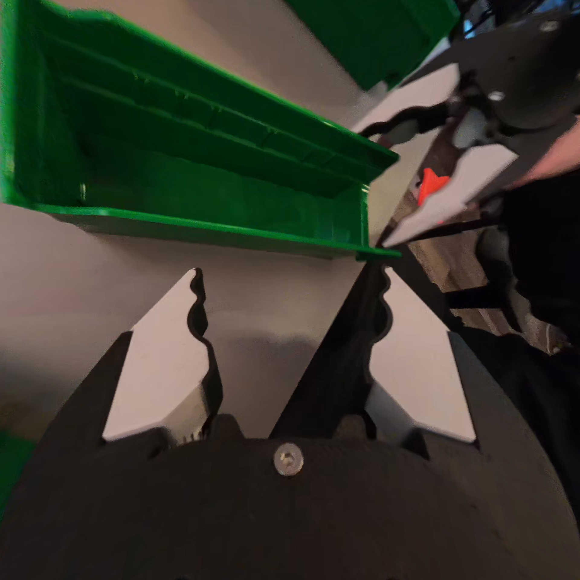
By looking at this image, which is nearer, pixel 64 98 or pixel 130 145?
pixel 64 98

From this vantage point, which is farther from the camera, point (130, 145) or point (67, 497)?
point (130, 145)

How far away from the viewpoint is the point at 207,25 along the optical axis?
9.90 inches

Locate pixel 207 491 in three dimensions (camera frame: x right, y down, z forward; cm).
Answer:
(-1.5, 3.7, 4.5)

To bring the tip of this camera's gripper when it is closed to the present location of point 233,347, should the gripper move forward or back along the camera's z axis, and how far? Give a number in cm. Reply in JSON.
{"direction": "forward", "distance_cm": 10.6}

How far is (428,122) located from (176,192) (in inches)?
9.18

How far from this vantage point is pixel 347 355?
374 mm

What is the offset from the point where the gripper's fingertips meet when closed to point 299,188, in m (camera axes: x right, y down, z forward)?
(0.011, -0.107, 0.141)

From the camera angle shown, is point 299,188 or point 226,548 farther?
point 299,188

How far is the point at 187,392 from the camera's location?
0.215ft

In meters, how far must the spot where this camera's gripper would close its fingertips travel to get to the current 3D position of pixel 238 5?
0.328

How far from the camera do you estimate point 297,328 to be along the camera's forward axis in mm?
301

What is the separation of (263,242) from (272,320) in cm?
10.9

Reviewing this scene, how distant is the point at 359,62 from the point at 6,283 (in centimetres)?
45.8

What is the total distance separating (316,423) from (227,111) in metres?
0.355

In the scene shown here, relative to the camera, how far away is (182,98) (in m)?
0.168

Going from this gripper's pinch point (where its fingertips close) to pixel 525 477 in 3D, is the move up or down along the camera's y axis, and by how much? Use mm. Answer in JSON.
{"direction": "down", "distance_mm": 54}

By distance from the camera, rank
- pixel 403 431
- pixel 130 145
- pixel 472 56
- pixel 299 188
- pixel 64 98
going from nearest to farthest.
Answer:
pixel 403 431
pixel 64 98
pixel 472 56
pixel 130 145
pixel 299 188

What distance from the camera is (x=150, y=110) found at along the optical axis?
0.571ft

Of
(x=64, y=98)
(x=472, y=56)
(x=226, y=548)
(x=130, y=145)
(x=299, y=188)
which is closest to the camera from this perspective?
(x=226, y=548)

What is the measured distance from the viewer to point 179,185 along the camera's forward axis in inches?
8.99

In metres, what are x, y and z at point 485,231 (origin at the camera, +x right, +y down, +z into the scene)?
(0.333, -0.100, 0.415)

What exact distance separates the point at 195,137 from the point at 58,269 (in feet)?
0.493

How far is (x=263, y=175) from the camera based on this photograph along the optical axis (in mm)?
265

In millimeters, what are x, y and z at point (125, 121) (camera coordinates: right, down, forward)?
(-123, -126, 182)

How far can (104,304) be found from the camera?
0.200 meters

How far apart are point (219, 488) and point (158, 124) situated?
9.18 inches
